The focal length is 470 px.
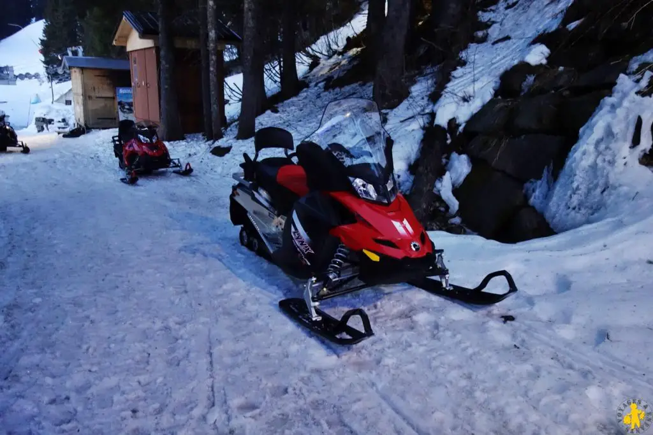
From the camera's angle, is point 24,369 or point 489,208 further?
point 489,208

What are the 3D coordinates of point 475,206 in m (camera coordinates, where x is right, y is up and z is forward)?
(1.97, 0.14, 6.22)

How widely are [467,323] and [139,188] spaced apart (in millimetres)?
6920

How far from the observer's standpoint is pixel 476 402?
265 cm

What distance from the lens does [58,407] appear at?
2.61 metres

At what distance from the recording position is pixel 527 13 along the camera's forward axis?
400 inches

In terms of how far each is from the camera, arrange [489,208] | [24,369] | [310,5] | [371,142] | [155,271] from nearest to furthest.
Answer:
[24,369] < [371,142] < [155,271] < [489,208] < [310,5]

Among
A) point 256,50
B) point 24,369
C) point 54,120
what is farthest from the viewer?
point 54,120

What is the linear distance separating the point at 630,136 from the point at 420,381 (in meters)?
3.82

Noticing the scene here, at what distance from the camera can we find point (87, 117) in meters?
20.1

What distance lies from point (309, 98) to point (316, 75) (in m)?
3.05

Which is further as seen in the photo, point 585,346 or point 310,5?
point 310,5

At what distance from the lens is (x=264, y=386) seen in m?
2.82

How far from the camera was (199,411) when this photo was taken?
2.60m

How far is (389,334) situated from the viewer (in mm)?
3400

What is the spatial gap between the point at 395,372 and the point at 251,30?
10725mm

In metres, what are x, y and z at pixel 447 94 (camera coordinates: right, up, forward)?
(2.10, 2.14, 8.16)

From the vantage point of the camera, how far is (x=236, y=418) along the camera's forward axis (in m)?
2.54

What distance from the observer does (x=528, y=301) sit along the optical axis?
148 inches

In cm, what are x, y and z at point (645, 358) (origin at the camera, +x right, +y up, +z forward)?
(198, -88, 292)

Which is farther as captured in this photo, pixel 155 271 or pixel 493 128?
pixel 493 128

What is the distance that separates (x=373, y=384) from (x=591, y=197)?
3522 mm

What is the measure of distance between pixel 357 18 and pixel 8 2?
75688 mm
